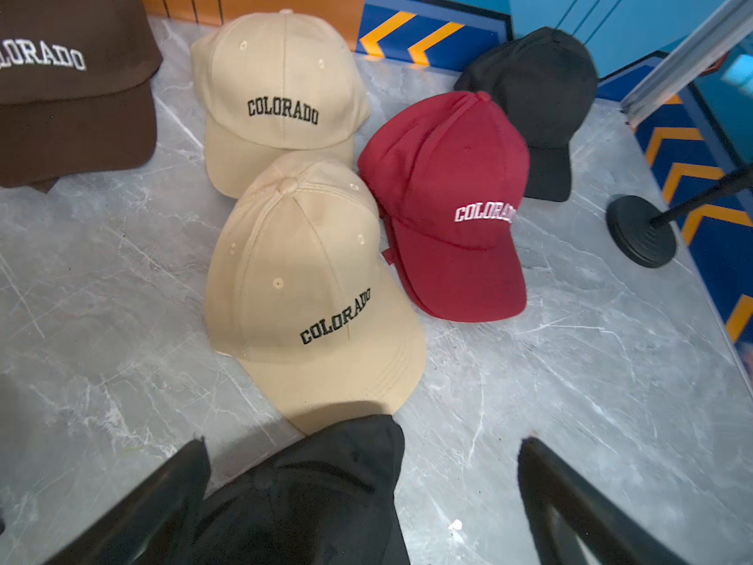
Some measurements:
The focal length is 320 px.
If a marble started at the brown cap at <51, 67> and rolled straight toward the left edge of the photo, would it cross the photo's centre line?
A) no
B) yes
A

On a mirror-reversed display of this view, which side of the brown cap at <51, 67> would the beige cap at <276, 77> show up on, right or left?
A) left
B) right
A

